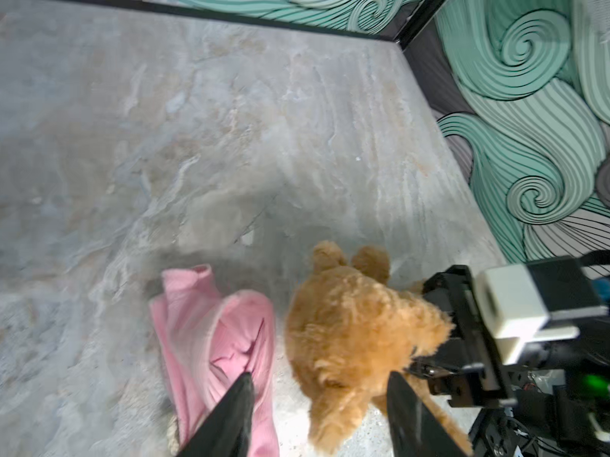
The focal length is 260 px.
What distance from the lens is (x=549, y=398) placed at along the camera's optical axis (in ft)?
1.27

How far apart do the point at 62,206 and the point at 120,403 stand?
0.575 feet

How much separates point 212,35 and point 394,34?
0.52 meters

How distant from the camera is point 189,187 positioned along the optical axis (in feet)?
1.01

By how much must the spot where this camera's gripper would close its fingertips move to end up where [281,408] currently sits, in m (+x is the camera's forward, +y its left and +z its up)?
(0.186, 0.029, -0.132)

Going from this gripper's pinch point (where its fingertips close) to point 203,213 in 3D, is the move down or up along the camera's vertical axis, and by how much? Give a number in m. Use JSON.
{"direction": "up", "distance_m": 0.069}

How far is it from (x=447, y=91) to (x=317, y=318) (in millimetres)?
725

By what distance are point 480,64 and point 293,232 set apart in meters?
0.61

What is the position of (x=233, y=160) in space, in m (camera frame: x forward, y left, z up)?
(0.345, 0.093, 0.084)

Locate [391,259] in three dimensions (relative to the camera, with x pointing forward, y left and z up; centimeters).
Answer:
(42.0, -14.5, -5.0)

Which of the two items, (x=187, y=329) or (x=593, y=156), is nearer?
(x=187, y=329)

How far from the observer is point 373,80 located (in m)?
0.56

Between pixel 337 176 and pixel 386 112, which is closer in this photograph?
pixel 337 176

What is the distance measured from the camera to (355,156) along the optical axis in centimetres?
45.7

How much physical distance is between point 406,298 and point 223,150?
0.28m

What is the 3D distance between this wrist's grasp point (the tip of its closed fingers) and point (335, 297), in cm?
7.5

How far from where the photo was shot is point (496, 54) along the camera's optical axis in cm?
56.3

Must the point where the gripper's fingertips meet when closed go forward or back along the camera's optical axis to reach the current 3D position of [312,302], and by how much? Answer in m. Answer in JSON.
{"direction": "forward", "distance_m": 0.082}

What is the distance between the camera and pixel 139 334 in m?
0.25

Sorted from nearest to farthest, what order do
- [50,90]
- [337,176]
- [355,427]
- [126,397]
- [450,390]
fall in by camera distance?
[355,427] < [450,390] < [126,397] < [50,90] < [337,176]

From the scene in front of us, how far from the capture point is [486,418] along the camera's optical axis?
39.8 centimetres

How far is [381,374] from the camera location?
0.15 m

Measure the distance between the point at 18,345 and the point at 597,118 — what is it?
0.89 m

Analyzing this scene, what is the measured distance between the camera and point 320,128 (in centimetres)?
43.6

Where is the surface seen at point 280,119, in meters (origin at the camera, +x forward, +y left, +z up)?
(0.403, 0.036, 0.157)

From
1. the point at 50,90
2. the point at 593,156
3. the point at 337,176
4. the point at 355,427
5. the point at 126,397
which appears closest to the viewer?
the point at 355,427

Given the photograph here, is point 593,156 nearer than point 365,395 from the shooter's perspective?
No
